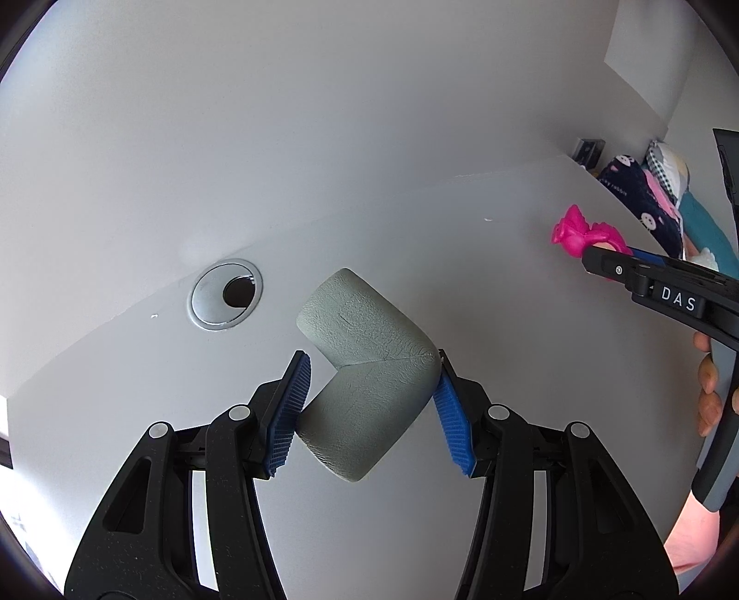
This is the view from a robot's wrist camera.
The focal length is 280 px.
The actual distance between the spot at pixel column 247, row 228 and the spot at pixel column 320, row 163 is close to 7.9 cm.
The 3D distance between the spot at pixel column 175, row 341 and the spot at pixel column 190, row 212 comes to 9.7 cm.
Looking at the spot at pixel column 463, row 423 and the spot at pixel column 175, row 341, the camera sits closer to the spot at pixel column 463, row 423.
The picture puts the spot at pixel column 399, row 374 at a depth of 9.5 cm.
Out of the spot at pixel column 247, row 228 and the spot at pixel column 190, row 212, the one further from the camera is the spot at pixel column 247, row 228.
Measured from the camera, the spot at pixel column 445, row 171 is 28.7 cm away.
The range from the camera to the spot at pixel column 320, row 163 is 20.7 cm.
